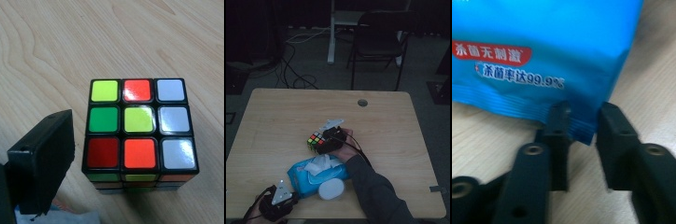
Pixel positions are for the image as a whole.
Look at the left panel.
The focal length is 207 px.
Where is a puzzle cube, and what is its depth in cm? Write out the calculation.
Position in the image: (140, 130)
Edges: (86, 136), (193, 134)
Size in pixels = √((193 − 86)² + (136 − 134)²) = 107 px
Physical size ≈ 4.9 cm
Distance = focal length × physical size ÷ size in pixels = 207 × 4.9 ÷ 107 = 9.5 cm
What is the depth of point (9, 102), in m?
0.181
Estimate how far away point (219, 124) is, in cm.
17.0
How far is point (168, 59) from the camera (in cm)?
20.6
